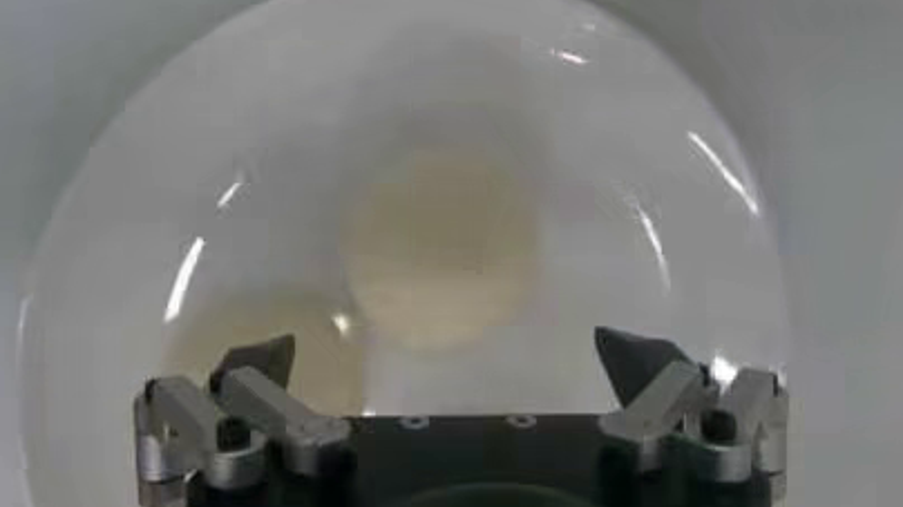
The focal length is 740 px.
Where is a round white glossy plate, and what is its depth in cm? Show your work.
Pixel: (144, 246)
Edges: (19, 350), (719, 118)
Size in the image = sqrt((719 - 19)^2 + (350 - 118)^2) = 737 px
Physical size ≈ 28.8 cm
Distance = focal length * physical size / size in the image = 740 * 28.8 / 737 = 28.9 cm
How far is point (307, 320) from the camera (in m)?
0.295
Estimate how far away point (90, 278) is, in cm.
26.9
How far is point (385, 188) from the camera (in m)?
0.298
